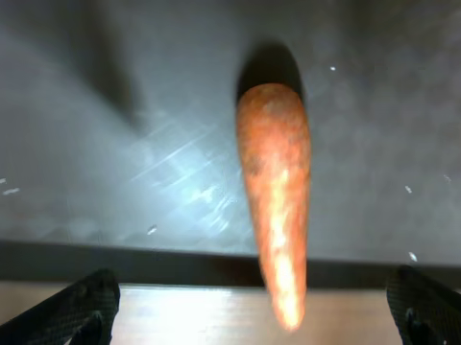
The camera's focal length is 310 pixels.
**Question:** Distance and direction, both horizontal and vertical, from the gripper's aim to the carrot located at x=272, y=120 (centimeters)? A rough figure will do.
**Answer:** Right by 1 centimetre and up by 4 centimetres

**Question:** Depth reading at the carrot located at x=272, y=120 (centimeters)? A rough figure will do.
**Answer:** 11 centimetres

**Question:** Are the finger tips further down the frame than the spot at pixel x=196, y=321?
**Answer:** No

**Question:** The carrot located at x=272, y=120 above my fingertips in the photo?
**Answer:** Yes

